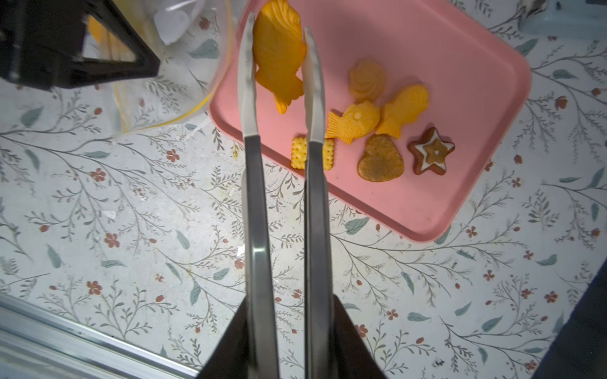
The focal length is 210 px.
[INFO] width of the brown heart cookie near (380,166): 1.8 inches
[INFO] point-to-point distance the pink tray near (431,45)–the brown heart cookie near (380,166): 5.3 inches
